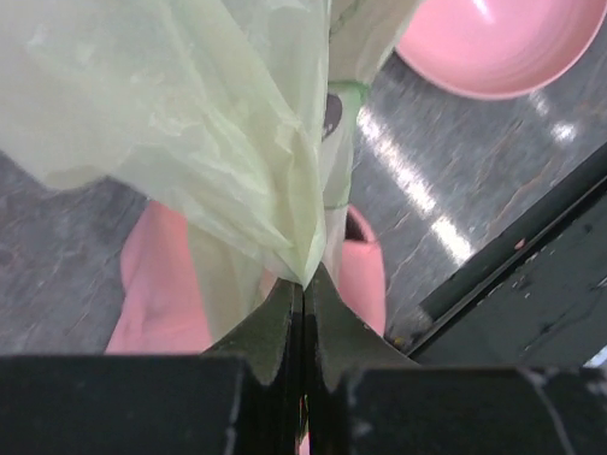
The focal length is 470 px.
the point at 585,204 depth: 15.9 inches
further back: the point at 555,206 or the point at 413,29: the point at 555,206
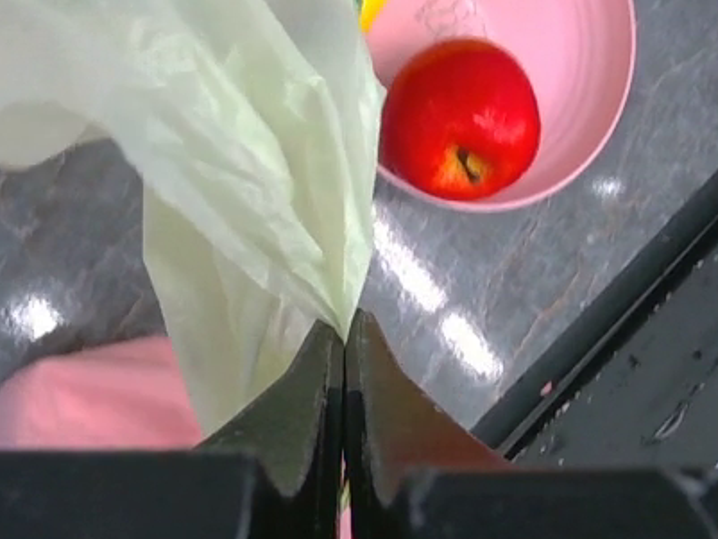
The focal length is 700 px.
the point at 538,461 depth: 16.9 inches
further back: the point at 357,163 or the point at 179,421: the point at 179,421
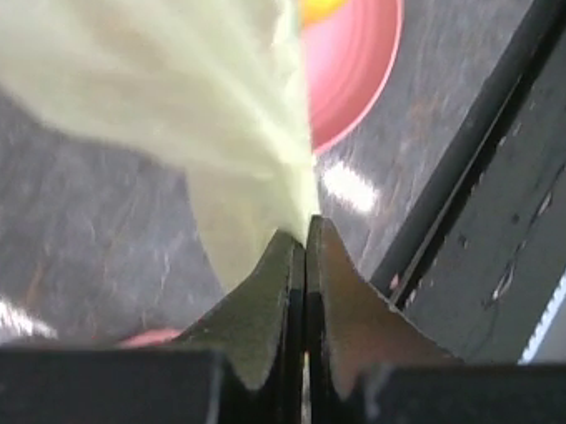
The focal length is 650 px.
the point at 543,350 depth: 20.2 inches
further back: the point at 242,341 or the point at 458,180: the point at 458,180
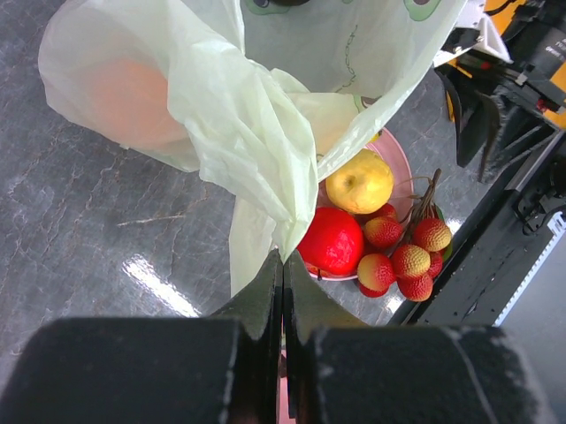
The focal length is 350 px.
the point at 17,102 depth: 12.6 inches
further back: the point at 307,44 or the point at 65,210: the point at 307,44
